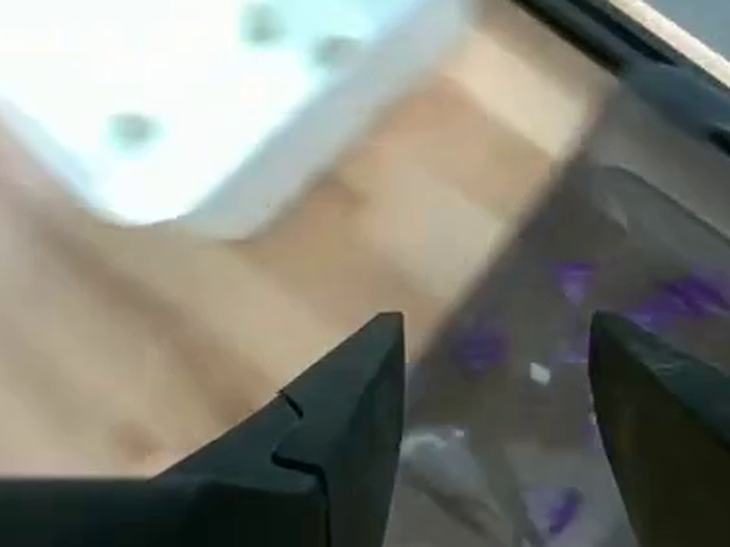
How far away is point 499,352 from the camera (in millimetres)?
279

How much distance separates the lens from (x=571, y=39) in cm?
29.6

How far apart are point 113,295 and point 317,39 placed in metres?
0.156

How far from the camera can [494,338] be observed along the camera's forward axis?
0.281 m

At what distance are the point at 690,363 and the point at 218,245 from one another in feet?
0.842

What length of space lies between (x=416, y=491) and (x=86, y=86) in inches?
8.67

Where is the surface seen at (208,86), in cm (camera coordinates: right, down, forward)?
(-7.5, -9.2, 31.7)

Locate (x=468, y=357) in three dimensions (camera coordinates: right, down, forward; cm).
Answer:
(4.7, 3.8, 28.2)

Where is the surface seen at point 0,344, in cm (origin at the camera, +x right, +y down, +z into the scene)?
(-16.7, 3.2, 31.9)

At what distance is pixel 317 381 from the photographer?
3.16 inches

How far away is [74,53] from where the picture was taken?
301 millimetres

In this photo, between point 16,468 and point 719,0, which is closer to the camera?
point 16,468

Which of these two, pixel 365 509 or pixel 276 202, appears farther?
pixel 276 202

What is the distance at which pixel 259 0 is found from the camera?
319 mm

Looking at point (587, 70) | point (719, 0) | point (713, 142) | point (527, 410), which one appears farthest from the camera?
point (719, 0)

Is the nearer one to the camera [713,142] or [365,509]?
[365,509]

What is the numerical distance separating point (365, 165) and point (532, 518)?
176 mm

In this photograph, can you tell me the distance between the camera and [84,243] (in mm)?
320

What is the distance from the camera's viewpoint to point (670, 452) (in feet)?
0.244

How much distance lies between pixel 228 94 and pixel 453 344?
16.3 centimetres

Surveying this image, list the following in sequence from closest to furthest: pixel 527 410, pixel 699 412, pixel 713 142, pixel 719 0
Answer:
pixel 699 412, pixel 713 142, pixel 527 410, pixel 719 0

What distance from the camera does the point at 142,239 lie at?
316 millimetres

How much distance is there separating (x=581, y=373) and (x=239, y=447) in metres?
0.234
